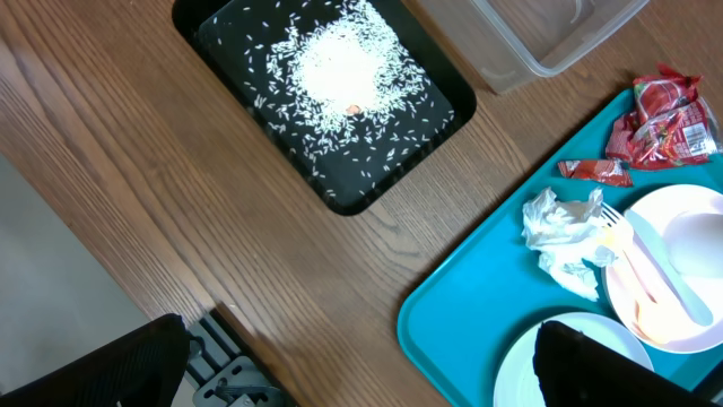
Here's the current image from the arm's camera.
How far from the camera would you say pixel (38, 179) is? Looks like 37.1 centimetres.
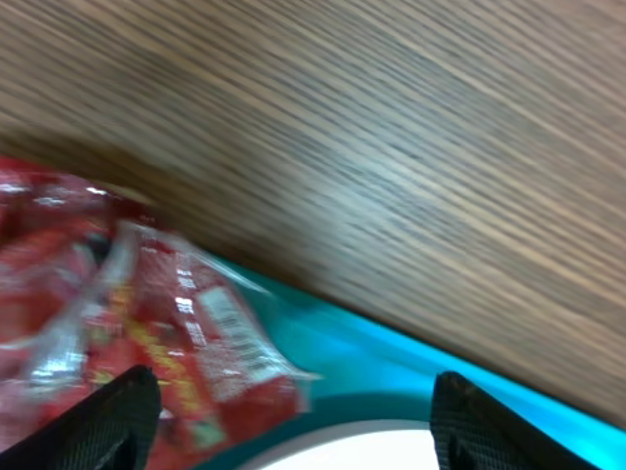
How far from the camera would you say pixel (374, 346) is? Looks like 16.0 centimetres.
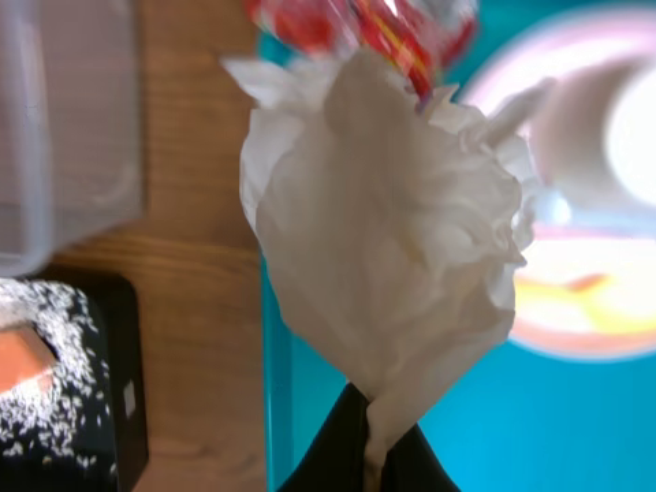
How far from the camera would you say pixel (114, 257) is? Looks like 32.5 centimetres.
